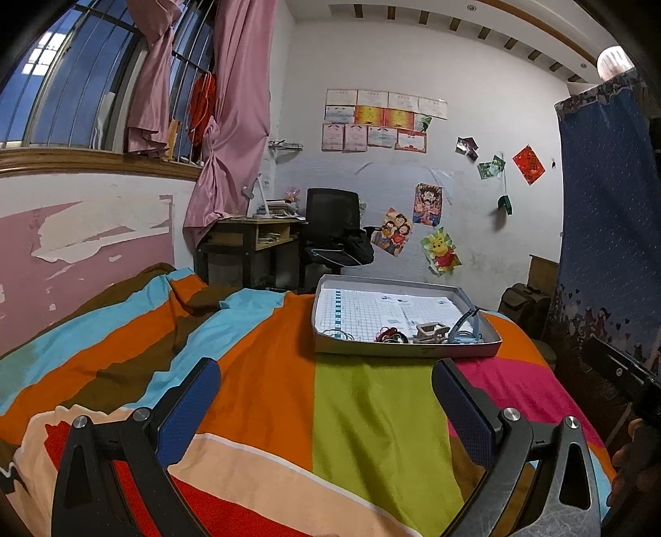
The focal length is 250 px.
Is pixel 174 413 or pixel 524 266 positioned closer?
pixel 174 413

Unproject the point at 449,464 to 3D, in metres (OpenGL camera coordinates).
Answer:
(0.166, -0.239, -0.251)

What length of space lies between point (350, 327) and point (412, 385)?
15.3 cm

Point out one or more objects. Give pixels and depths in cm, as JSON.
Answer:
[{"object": "striped bedspread", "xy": [372, 413], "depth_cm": 31.3}]

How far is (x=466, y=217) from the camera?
1.98 metres

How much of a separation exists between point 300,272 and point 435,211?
1323 mm

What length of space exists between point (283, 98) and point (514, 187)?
2.40 m

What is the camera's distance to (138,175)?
742 mm

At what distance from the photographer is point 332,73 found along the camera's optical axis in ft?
5.96

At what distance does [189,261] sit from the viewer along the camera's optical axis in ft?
3.96

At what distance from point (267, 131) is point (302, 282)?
134.3 cm

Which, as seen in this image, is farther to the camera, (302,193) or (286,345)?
(302,193)

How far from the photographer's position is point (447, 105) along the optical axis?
172.2cm

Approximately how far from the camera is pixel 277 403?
321 mm

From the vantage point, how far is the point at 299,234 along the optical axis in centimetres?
188.4

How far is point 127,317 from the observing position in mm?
629

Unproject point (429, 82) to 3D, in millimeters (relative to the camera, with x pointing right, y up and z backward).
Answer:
(985, 1955, -1681)

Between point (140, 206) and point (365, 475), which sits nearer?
point (365, 475)
